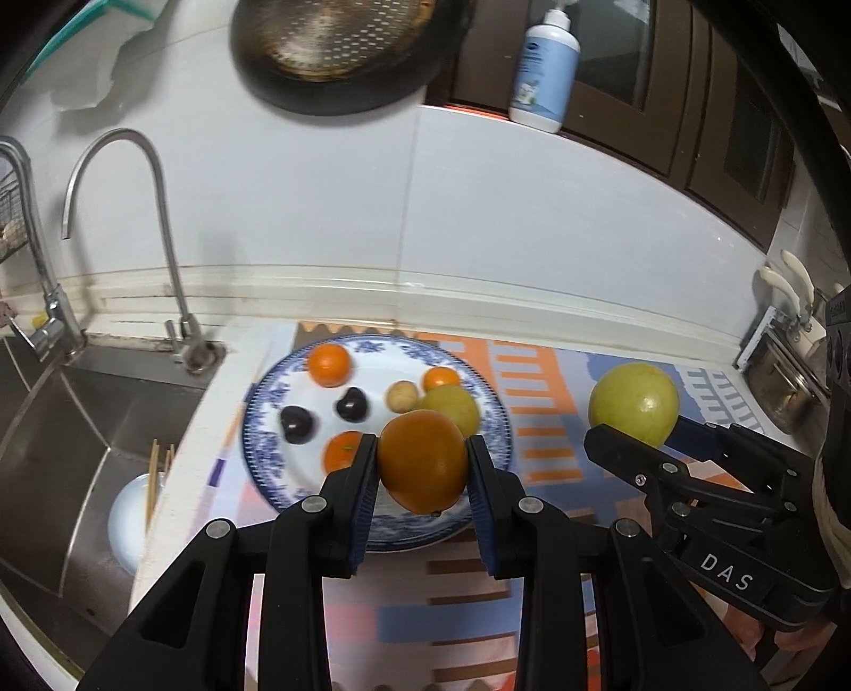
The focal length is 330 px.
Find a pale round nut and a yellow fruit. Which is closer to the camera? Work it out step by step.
Pale round nut: pixel (400, 395), depth ≈ 26.2 cm
Yellow fruit: pixel (460, 407), depth ≈ 23.5 cm
Depths: 23.5 < 26.2
Closer: yellow fruit
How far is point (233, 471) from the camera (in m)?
0.207
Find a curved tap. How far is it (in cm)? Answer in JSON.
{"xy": [159, 212], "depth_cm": 19.0}
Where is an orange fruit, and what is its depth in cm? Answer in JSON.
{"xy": [423, 459], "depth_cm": 9.7}
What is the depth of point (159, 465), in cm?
19.9
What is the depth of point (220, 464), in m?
0.210
